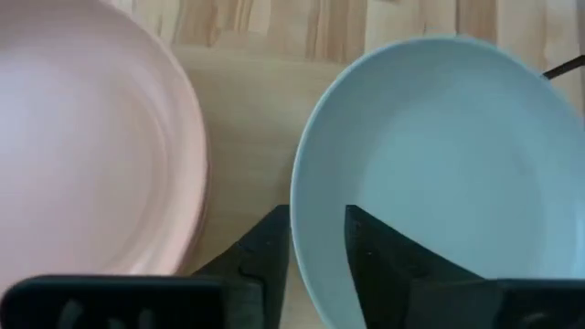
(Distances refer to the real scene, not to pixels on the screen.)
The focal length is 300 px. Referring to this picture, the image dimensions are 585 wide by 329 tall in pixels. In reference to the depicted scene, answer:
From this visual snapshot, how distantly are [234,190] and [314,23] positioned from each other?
169 millimetres

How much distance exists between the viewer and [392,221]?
0.19m

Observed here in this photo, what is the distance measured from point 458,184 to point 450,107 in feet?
0.17

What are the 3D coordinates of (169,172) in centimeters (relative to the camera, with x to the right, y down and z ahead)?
(-7.0, 0.3, 16.4)

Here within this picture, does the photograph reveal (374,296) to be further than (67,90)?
No

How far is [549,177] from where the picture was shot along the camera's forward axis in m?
0.19

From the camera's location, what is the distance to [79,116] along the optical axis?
0.17m

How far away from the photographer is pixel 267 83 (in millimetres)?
200

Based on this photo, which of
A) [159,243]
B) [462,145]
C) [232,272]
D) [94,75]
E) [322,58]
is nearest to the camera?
[232,272]

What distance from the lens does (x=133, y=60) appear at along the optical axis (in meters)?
0.17

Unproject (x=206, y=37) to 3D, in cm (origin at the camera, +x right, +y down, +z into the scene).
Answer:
(-7.4, -10.9, 24.6)

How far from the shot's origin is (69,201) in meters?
0.16

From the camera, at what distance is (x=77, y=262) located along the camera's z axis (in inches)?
5.85

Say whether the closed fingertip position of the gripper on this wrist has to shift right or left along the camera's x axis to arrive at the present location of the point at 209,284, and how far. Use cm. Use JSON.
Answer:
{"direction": "left", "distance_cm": 2.0}

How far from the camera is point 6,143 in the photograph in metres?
0.16

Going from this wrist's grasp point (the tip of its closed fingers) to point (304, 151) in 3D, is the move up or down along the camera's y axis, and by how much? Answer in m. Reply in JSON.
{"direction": "up", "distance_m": 0.027}

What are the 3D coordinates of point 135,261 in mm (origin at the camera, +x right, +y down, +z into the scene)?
(-80, 48, 149)

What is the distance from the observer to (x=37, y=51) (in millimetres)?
167

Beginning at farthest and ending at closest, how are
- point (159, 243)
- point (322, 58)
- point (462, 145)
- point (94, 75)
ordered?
point (322, 58) > point (462, 145) > point (94, 75) > point (159, 243)

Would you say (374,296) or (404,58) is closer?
(374,296)

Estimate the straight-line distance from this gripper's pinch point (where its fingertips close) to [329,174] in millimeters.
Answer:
69

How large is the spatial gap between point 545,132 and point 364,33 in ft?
0.52

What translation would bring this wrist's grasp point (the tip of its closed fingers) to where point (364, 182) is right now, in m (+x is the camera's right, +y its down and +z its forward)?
(0.034, -0.009, 0.080)

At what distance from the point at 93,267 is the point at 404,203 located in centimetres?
18.1

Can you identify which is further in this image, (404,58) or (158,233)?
(404,58)

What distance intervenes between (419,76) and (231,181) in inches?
5.41

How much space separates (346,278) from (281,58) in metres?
0.15
